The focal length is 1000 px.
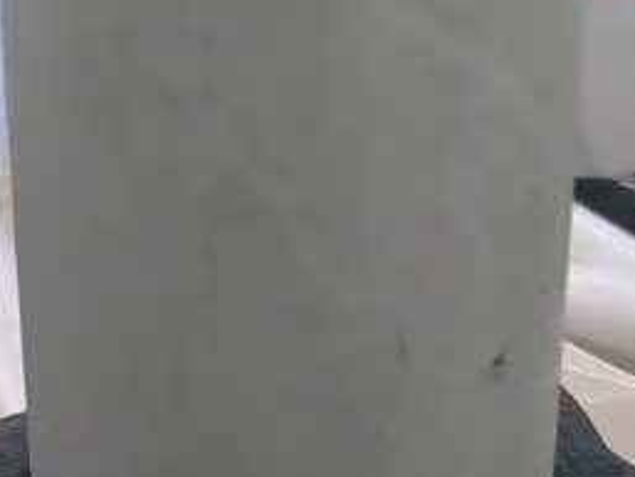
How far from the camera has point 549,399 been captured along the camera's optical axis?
65 millimetres

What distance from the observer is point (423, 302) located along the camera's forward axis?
0.189 feet

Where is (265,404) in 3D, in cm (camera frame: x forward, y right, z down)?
(5.6, -0.3, 0.9)

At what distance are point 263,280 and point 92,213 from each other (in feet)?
0.037

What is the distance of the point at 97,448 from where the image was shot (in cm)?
5.9

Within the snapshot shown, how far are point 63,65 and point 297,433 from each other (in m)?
0.026

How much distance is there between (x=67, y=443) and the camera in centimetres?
6.1

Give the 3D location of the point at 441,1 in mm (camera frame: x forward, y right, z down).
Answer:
(57, 7, -13)

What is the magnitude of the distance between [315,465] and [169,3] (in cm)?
2.7

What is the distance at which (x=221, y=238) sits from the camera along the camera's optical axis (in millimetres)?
56

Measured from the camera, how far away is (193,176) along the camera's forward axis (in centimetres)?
5.6

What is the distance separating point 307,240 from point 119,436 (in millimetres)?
16

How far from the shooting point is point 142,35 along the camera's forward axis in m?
0.056

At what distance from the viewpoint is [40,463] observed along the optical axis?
6.3 cm

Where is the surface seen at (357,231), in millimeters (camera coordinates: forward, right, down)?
(56, 2, 0)

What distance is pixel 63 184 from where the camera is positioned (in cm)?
6.0
